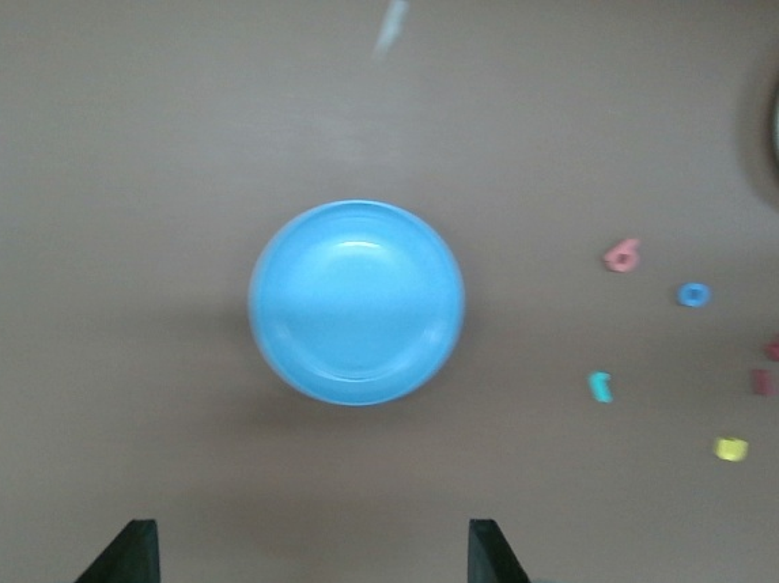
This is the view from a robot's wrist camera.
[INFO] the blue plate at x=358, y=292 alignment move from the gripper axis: right by 19mm, up by 69mm
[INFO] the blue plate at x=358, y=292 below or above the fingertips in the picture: above
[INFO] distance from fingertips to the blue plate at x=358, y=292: 364mm
